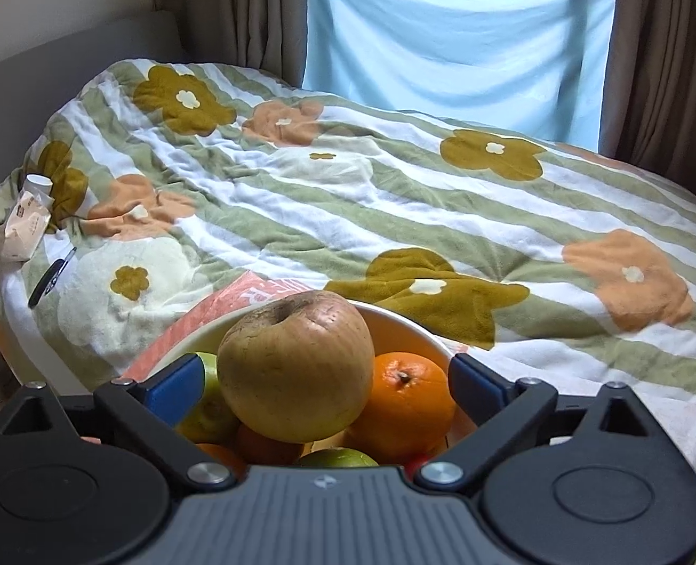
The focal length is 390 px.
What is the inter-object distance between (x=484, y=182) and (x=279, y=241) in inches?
18.15

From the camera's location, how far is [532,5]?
0.98m

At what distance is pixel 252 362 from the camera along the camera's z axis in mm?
137

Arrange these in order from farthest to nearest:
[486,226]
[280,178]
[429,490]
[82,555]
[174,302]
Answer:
[280,178] → [486,226] → [174,302] → [429,490] → [82,555]

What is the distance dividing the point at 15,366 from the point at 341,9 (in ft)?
4.91

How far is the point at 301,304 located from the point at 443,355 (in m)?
0.11

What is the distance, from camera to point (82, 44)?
2.923ft

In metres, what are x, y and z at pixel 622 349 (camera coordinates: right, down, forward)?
(0.424, 0.108, 0.499)

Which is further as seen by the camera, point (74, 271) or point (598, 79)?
point (598, 79)

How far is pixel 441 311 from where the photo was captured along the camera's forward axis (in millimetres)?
540

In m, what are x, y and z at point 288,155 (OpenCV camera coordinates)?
(-0.143, -0.311, 0.932)

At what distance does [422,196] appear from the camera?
786 millimetres

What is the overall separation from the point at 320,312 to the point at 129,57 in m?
1.43

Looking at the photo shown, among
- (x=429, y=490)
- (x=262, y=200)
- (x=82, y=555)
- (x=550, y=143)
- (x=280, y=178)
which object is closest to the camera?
(x=82, y=555)

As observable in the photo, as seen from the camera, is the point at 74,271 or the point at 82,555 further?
the point at 74,271

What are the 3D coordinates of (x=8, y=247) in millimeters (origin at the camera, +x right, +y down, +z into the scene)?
(-687, -62, 586)

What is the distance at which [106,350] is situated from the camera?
0.51 m

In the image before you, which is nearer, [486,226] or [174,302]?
[174,302]

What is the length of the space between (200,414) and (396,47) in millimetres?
1429

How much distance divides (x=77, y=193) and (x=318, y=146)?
599 mm

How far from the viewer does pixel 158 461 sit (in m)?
0.06

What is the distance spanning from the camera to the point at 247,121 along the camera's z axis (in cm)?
106.9

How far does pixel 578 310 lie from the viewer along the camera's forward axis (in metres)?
0.53
